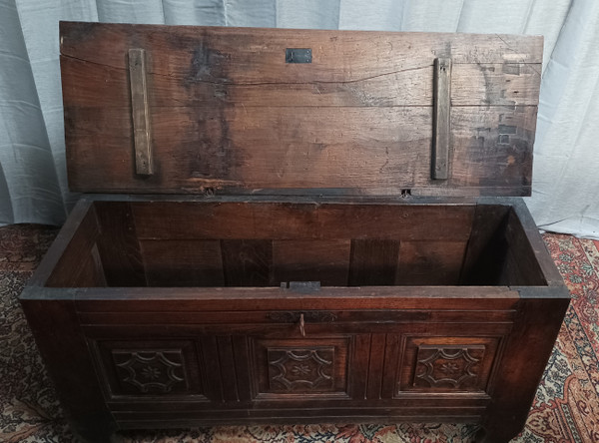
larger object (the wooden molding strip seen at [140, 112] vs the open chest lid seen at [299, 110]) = open chest lid
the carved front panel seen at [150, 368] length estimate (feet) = 0.8
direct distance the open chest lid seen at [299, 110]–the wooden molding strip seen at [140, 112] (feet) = 1.3
